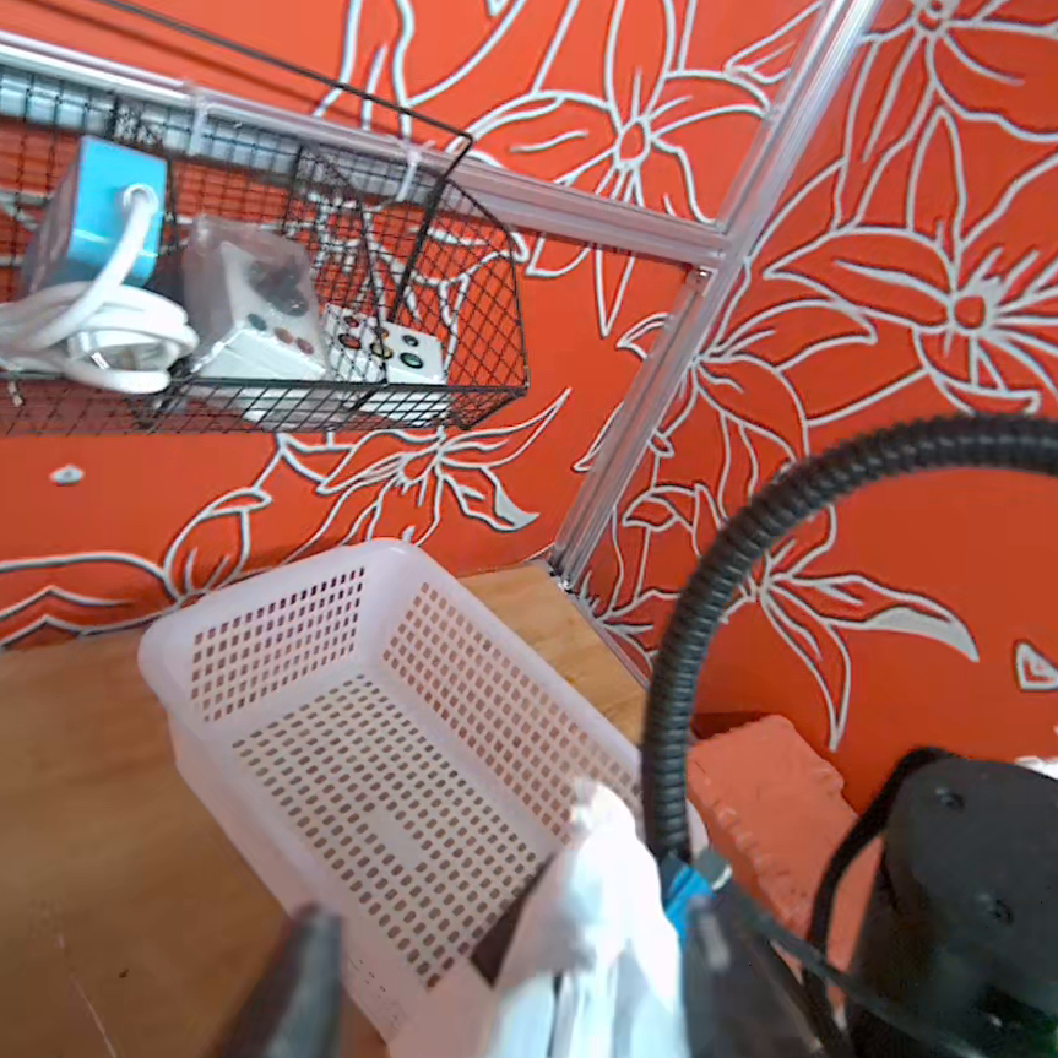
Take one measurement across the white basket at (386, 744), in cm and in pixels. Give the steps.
Actual span ~ 24.9 cm
Edge pixels: (271, 889), (563, 680)
Apparent span = sqrt((563 - 271)**2 + (889 - 680)**2) = 359 px
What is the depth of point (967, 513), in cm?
70.5
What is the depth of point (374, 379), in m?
0.505
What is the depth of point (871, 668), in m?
0.773
